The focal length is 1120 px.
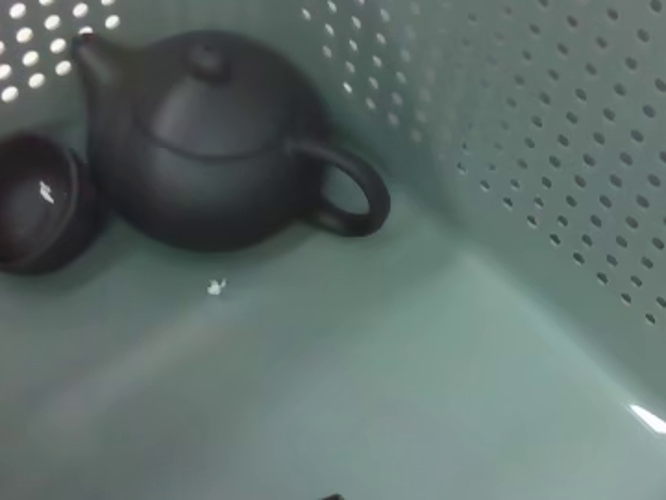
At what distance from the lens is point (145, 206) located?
38.9cm

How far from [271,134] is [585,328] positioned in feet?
0.425

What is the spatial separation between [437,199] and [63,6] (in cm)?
14.5

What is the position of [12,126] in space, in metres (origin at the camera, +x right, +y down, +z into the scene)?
(-0.111, -0.043, 0.401)

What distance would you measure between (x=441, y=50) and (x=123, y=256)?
0.442ft

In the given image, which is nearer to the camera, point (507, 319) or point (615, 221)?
point (615, 221)

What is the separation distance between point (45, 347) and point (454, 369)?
140mm

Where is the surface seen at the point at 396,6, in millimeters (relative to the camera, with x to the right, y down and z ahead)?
(21, -79, 370)

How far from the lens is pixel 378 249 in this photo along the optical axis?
1.366ft

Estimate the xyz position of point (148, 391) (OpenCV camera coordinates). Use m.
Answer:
(-0.061, 0.047, 0.376)

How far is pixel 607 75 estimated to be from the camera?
0.312 m

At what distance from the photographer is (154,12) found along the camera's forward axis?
0.403m

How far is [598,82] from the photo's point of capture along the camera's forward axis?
317 mm

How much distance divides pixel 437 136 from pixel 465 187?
0.021 m

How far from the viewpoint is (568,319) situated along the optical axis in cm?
39.6

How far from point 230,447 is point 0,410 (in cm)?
7.6

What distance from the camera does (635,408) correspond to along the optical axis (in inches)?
15.16

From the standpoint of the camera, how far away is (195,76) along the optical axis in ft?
1.269

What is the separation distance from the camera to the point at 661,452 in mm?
376
